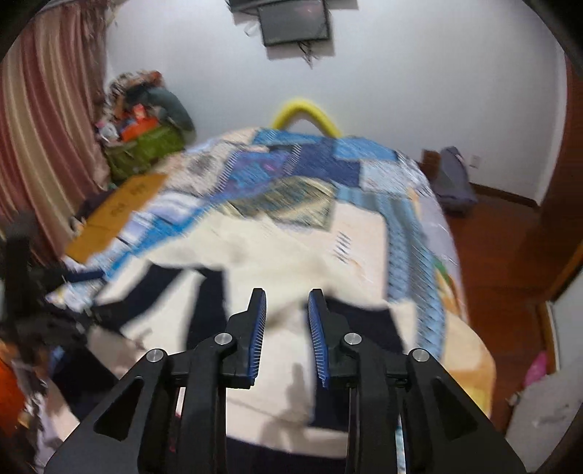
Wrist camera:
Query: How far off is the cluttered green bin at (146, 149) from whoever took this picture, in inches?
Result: approx. 50.1 inches
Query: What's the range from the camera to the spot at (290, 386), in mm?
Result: approx. 187 millimetres
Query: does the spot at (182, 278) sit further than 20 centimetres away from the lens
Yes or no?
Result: yes
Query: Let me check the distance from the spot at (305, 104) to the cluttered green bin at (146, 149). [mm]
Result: approx. 1126 millimetres
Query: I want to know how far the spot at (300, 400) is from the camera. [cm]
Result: approx. 17.3 centimetres
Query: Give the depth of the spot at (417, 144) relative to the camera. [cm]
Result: approx. 121.2 centimetres
